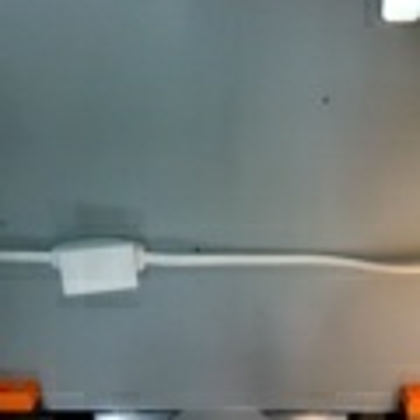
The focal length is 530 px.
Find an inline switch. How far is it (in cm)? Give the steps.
Position in the image: (96, 267)
Edges: (57, 267), (141, 267)
Size in the image = 141 - 57 = 84 px
Real size ≈ 5.0 cm
Depth = focal length * real size / size in the image = 530 * 5.0 / 84 = 31.5 cm
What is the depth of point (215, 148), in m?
0.325
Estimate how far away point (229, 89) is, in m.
0.314
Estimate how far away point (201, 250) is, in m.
0.347
